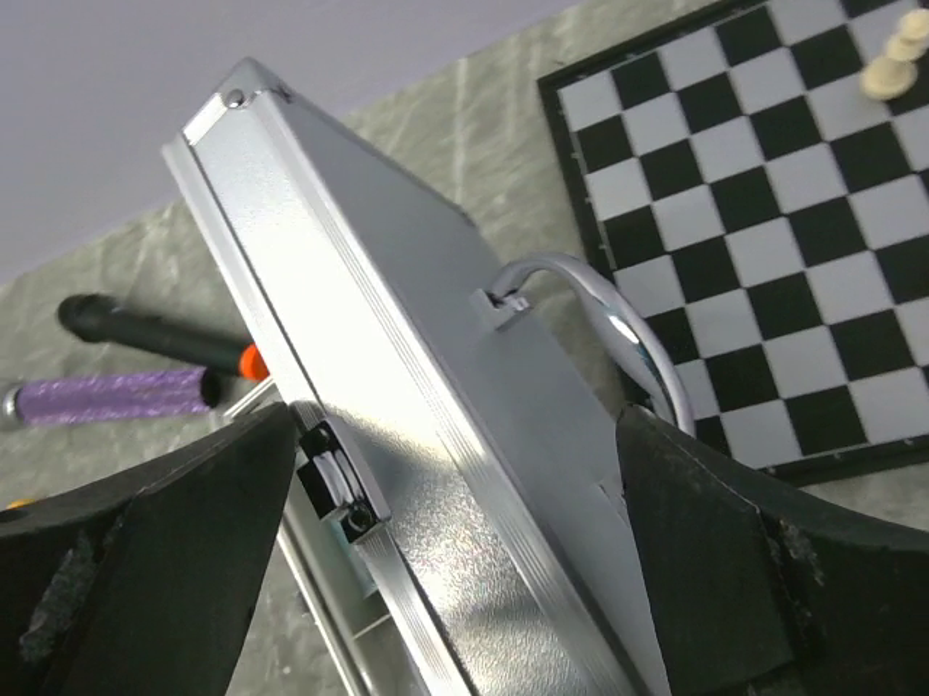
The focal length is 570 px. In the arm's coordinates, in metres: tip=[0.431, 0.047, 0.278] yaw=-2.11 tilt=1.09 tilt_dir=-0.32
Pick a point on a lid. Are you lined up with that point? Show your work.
Lid: at (437, 437)
Where the gripper would land, going straight down: (455, 416)
Offset right in the image ≈ 0.002 m
Offset up in the image ≈ -0.006 m
Image right, in the arm's axes = (cos(yaw), sin(yaw)) = (cos(-2.11), sin(-2.11)) = (-0.513, -0.858)
Image up, in the arm's axes = (-sin(yaw), cos(yaw)) = (0.858, -0.513)
Move = offset right · image right + offset up · image up = 0.002 · (-0.513, -0.858) + (-0.006) · (0.858, -0.513) = (-0.006, 0.001) m
Target = tip + move = (0.431, 0.047) + (-0.006, 0.001) = (0.425, 0.048) m
Length of the move = √((-0.006)² + 0.001²) = 0.006 m
Lined up (within 0.02 m)? 0.006 < 0.02, so yes
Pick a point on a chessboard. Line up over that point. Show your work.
Chessboard: at (755, 190)
Where the gripper would land, going straight down: (455, 416)
Offset right in the image ≈ 0.094 m
Offset up in the image ≈ 0.151 m
Image right, in the arm's axes = (cos(yaw), sin(yaw)) = (cos(-2.11), sin(-2.11)) = (-0.513, -0.858)
Image up, in the arm's axes = (-sin(yaw), cos(yaw)) = (0.858, -0.513)
Move = offset right · image right + offset up · image up = 0.094 · (-0.513, -0.858) + 0.151 · (0.858, -0.513) = (0.081, -0.158) m
Target = tip + move = (0.431, 0.047) + (0.081, -0.158) = (0.512, -0.111) m
Length of the move = √(0.081² + (-0.158)²) = 0.178 m
Lined up before moving (within 0.02 m)? 0.178 ≥ 0.02, so no
